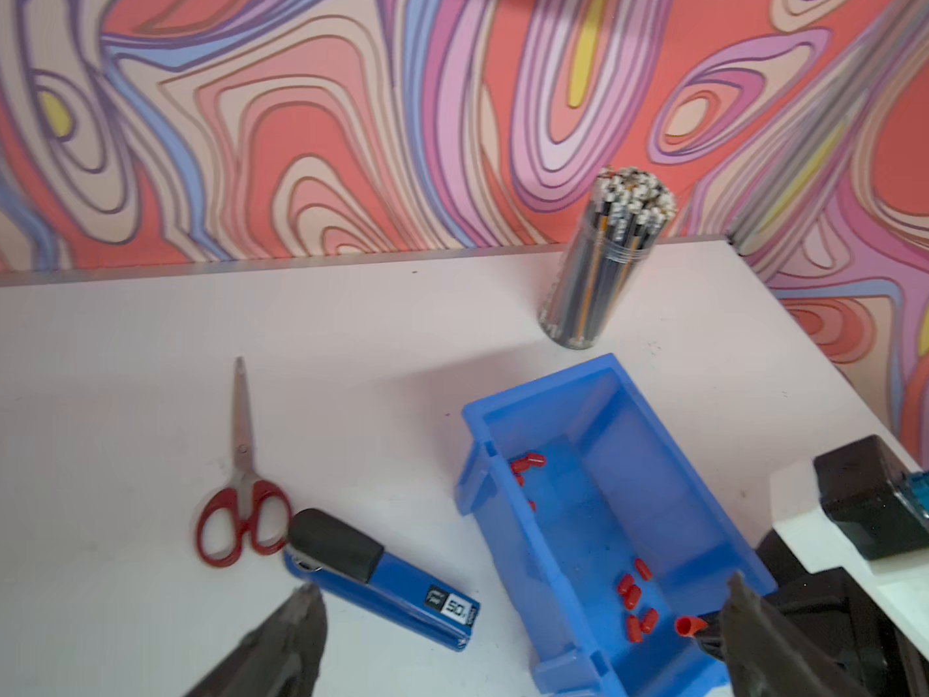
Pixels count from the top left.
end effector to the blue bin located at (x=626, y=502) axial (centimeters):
24.8
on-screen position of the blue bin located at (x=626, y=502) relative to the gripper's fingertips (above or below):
above
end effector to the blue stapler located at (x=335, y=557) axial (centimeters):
14.1
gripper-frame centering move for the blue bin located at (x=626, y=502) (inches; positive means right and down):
+4.0, +8.2
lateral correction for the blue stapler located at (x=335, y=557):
left
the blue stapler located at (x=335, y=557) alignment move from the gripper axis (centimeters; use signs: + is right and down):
-12.1, +15.0
